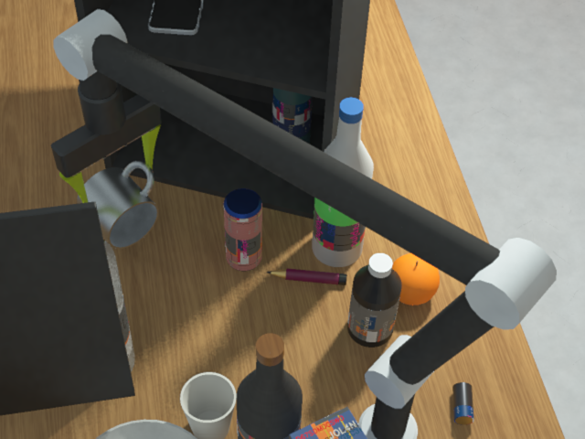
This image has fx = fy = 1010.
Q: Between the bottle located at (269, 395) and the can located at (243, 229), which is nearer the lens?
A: the bottle
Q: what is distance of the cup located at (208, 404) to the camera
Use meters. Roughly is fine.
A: It's 1.3 meters away.
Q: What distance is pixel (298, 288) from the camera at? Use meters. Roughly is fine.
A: Around 1.5 meters.
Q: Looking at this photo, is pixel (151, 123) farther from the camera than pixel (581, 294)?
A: No
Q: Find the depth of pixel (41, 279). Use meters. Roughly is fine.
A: 1.0 meters, roughly.
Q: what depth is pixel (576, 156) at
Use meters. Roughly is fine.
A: About 2.5 meters from the camera.
